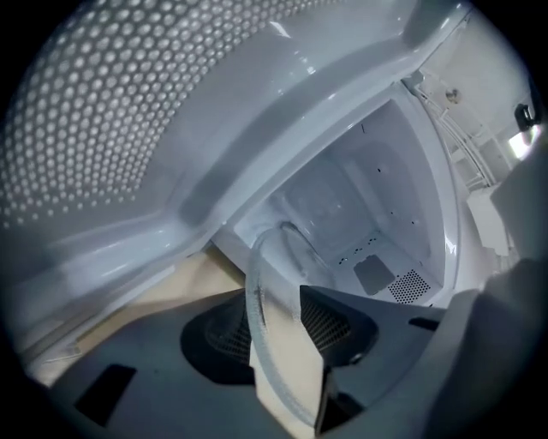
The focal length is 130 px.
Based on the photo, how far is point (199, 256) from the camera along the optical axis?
11.8 centimetres

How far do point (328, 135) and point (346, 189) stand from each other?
0.911ft

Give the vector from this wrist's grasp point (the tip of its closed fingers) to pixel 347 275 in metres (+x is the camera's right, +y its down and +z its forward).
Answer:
(0.178, 0.088, 0.187)

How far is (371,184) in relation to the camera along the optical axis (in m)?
0.23

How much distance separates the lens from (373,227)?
32.0cm

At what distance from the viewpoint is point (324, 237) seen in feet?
1.20

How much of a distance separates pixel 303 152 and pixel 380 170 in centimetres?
18.2

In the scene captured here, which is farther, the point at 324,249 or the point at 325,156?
the point at 324,249

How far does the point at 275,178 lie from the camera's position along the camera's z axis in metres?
0.09

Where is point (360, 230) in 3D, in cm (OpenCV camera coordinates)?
(24.5, 2.6, 33.6)

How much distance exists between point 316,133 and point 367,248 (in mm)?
360

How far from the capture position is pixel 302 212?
35.8 centimetres

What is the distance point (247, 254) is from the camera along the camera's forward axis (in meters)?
0.12

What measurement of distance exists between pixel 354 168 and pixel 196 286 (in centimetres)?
32.9

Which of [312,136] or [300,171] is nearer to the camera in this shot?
[312,136]

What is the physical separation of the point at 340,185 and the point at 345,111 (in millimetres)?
277

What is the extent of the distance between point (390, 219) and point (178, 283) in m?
0.38

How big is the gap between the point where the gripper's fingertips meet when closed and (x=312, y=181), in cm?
28.1

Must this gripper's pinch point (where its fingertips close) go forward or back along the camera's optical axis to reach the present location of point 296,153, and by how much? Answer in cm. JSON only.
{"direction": "back", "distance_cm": 3.2}

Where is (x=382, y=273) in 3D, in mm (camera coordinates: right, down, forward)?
(236, 115, 226)

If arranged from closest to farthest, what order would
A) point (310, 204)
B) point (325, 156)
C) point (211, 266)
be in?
point (211, 266)
point (325, 156)
point (310, 204)

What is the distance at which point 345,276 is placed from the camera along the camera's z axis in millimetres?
299

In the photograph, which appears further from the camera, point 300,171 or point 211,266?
point 300,171

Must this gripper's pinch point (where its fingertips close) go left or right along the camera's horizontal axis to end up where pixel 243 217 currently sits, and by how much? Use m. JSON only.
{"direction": "left", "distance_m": 0.035}

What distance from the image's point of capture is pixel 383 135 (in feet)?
0.34

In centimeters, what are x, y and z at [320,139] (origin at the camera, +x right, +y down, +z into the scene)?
(3.0, -5.6, 7.6)

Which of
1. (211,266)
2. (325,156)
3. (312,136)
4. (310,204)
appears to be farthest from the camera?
(310,204)
